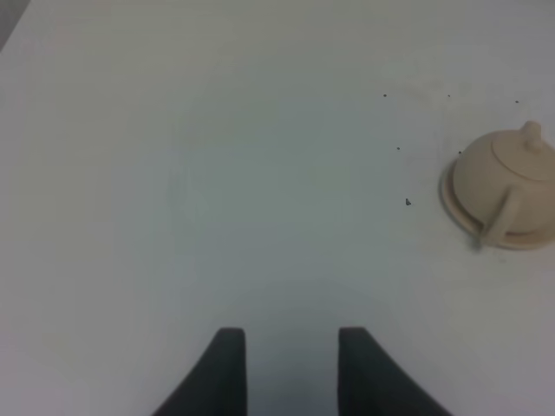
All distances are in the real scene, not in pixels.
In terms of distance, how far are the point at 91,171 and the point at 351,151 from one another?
0.214 metres

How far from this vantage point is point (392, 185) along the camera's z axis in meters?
0.432

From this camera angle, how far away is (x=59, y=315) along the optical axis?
348 mm

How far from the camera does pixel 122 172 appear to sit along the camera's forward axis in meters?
0.422

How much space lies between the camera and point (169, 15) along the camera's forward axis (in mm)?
546

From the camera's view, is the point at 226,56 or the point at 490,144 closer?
the point at 490,144

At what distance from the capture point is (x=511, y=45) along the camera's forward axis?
54.3 centimetres

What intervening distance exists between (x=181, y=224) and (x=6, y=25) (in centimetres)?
29.6

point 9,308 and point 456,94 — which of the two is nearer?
point 9,308

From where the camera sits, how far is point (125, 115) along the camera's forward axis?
0.459m

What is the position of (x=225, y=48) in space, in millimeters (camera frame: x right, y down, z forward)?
(-55, -161, 520)

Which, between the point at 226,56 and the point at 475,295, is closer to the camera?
the point at 475,295

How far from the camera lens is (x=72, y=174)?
418mm

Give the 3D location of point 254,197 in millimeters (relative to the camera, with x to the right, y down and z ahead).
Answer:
(-22, -11, 417)

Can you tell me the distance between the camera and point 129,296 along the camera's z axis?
0.360 m

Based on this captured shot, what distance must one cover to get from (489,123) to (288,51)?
0.202m

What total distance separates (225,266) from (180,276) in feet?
0.107

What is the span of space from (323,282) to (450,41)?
31.4cm

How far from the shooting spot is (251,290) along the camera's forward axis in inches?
14.56

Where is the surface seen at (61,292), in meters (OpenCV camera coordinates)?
(-0.149, 0.055, 0.358)

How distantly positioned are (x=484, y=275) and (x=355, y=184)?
119mm
